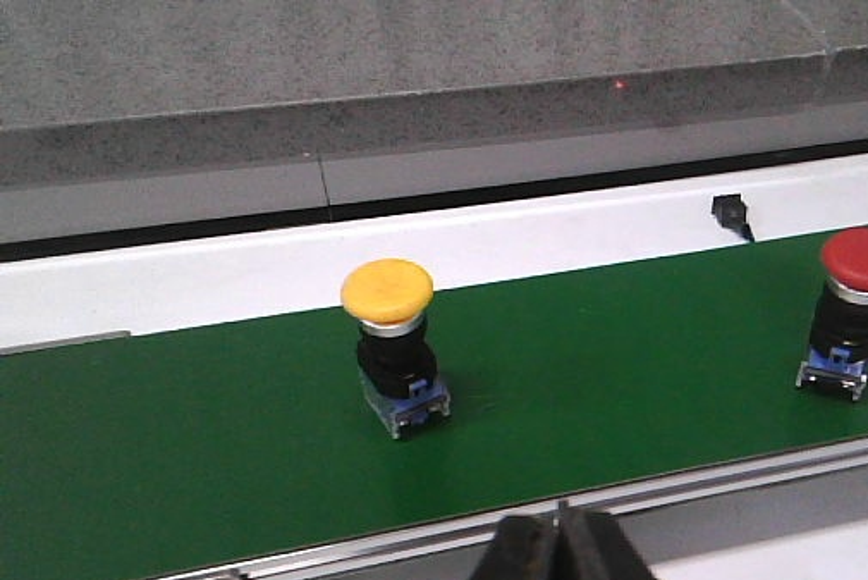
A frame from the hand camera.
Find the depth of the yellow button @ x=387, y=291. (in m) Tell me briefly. Roughly 0.34 m.
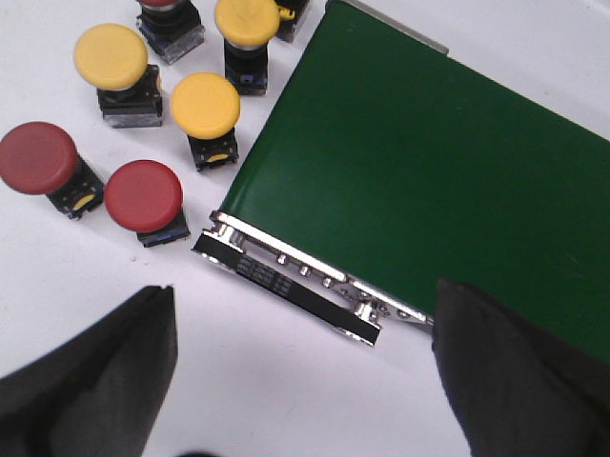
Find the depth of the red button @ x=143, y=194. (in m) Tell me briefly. Roughly 0.24 m.
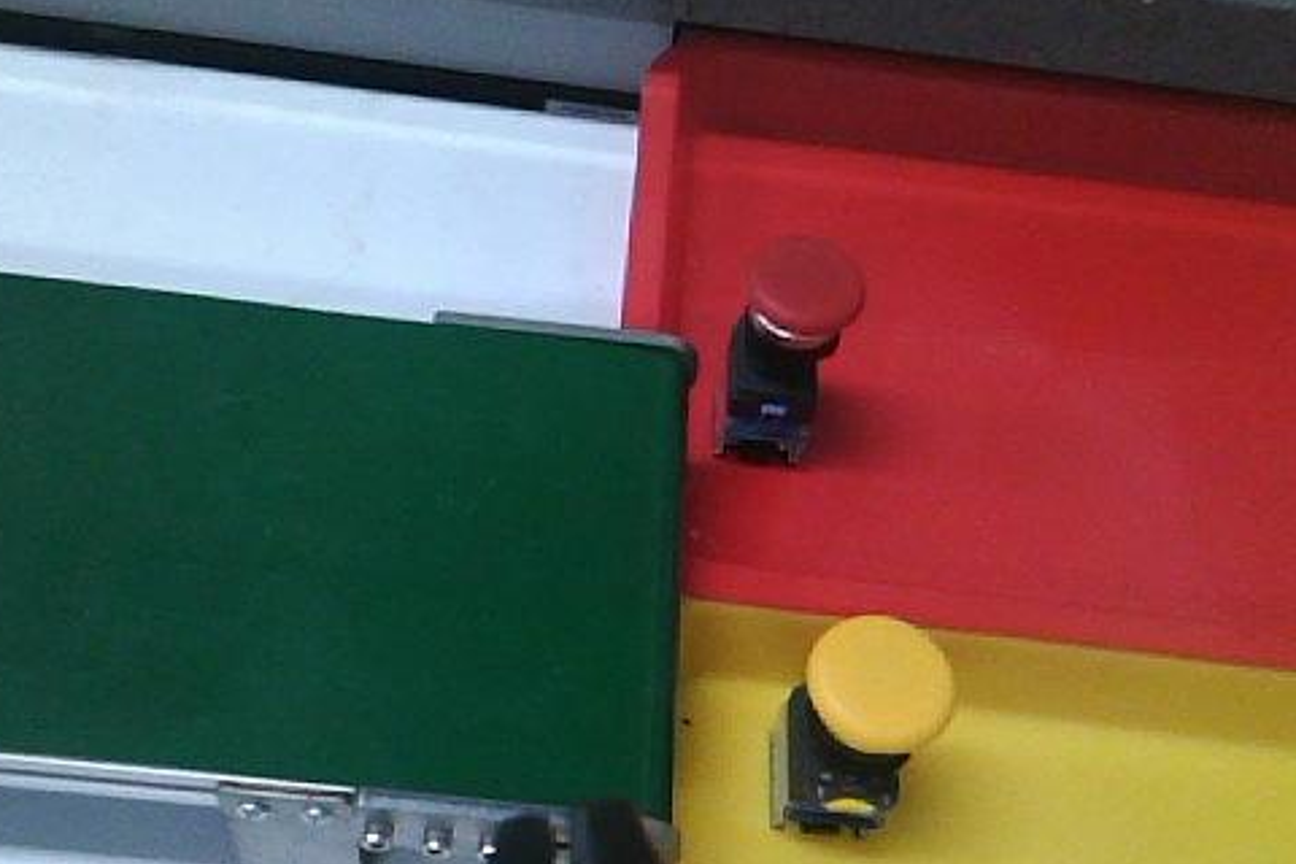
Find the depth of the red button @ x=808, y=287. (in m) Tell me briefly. Roughly 0.40 m.
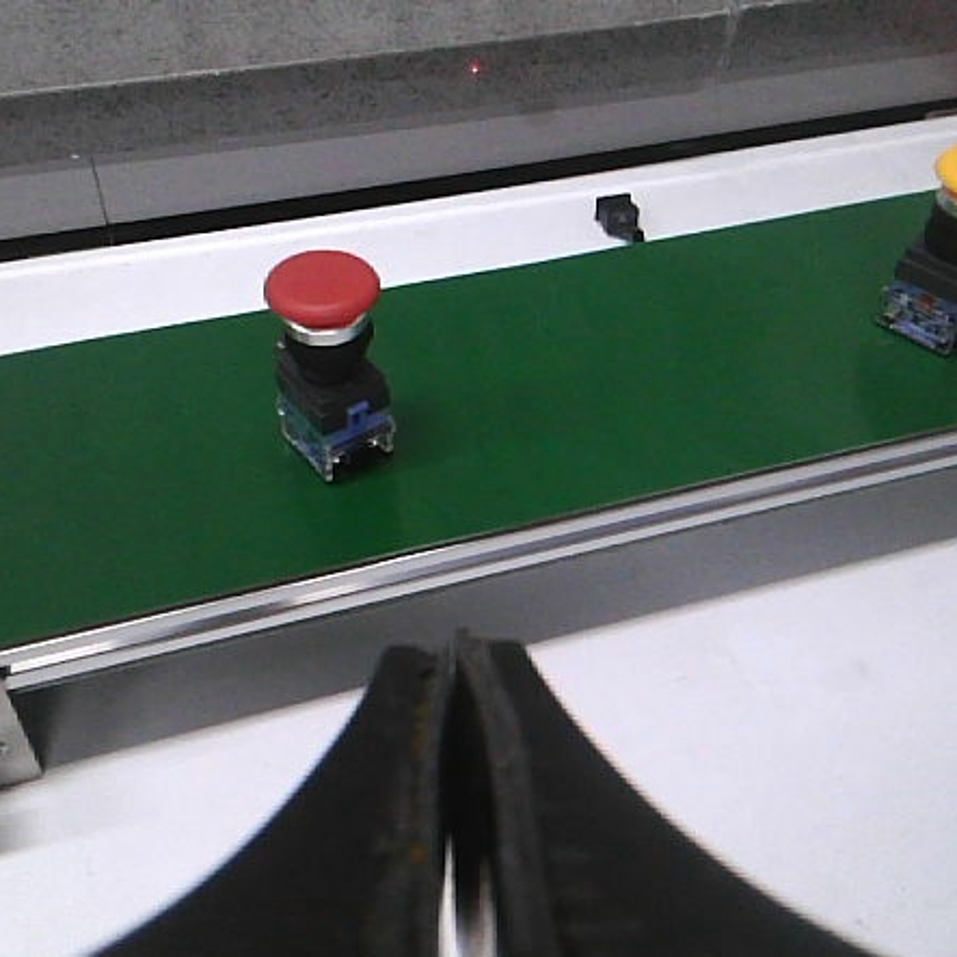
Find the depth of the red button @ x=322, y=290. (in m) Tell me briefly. Roughly 0.33 m.
